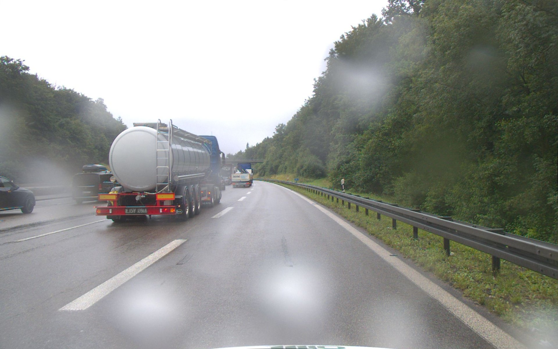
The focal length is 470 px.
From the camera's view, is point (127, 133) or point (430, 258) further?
point (127, 133)

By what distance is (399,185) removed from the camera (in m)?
30.4

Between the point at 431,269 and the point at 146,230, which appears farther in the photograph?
the point at 146,230

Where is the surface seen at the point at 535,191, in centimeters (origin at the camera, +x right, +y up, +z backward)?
(770, -58, -1432)

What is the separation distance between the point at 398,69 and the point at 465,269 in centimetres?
2957

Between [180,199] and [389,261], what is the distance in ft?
26.3

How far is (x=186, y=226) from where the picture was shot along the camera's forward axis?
14.4 m

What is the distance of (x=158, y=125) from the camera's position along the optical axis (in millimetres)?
14987

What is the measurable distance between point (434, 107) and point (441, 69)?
1.48m

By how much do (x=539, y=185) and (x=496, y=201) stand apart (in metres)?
2.85

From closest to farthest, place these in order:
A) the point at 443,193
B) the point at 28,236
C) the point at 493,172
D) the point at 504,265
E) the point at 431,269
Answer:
the point at 504,265 → the point at 431,269 → the point at 28,236 → the point at 493,172 → the point at 443,193

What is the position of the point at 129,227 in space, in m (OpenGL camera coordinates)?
(-4.69, -1.60, -14.25)

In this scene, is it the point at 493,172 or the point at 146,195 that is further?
the point at 493,172

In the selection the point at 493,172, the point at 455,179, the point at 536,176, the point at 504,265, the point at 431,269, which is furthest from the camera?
the point at 455,179

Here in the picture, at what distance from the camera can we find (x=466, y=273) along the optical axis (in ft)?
23.0

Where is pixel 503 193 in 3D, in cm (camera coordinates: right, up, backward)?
(806, -76, -1723)

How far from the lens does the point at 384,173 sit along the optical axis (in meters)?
38.6

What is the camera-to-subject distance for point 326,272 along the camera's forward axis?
7.38 metres

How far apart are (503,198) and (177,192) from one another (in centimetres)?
1167

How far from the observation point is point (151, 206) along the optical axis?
52.4 ft

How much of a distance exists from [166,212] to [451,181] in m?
13.9

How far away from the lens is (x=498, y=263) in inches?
271

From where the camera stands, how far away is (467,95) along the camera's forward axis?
63.8ft
